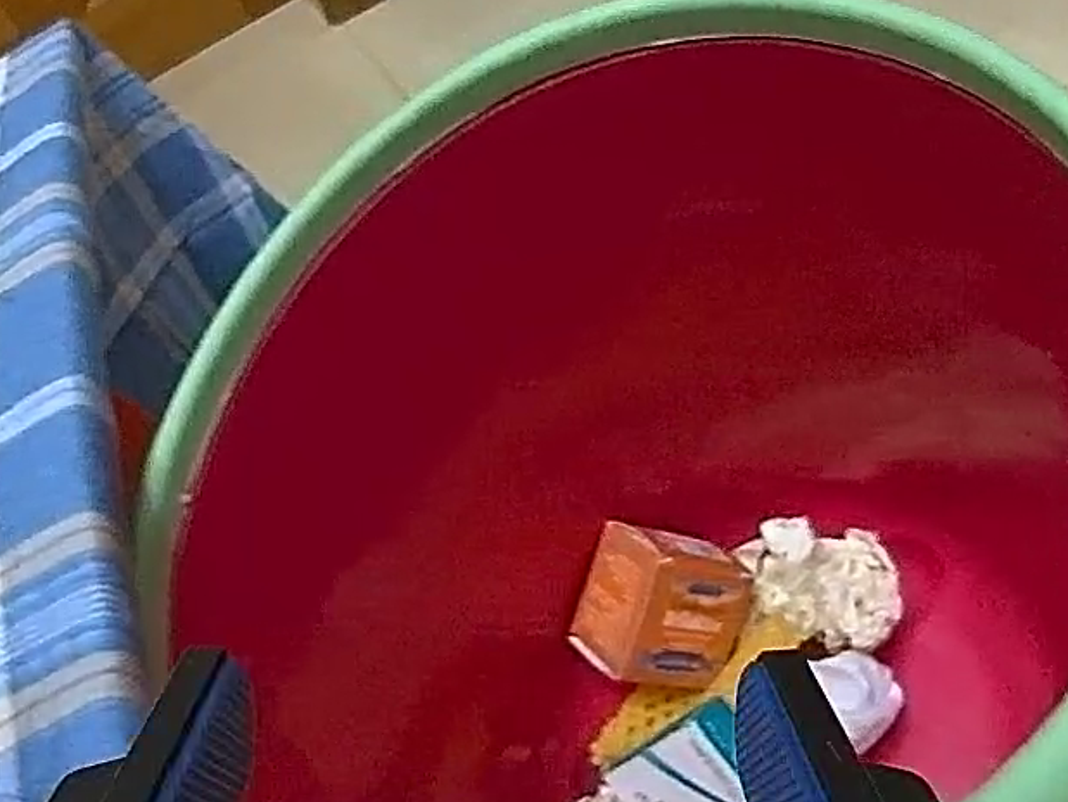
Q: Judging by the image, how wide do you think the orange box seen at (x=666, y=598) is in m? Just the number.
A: 0.059
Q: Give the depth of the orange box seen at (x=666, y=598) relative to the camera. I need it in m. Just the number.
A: 0.369
